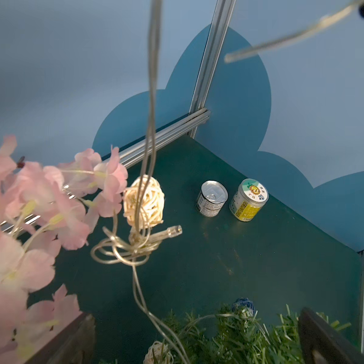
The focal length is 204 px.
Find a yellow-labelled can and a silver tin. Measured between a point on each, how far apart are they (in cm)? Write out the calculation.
Yellow-labelled can: at (248, 201), depth ≈ 55.3 cm
Silver tin: at (212, 199), depth ≈ 53.7 cm
Gap in the image plane ≈ 10.0 cm
Depth gap = 55.3 − 53.7 = 1.6 cm
Straight-line distance = √(gap in the image plane² + depth gap²) = √(10.0² + 1.6²) = 10.1 cm
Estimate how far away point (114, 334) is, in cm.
35.2
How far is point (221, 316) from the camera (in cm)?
22.9
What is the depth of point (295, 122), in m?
0.594
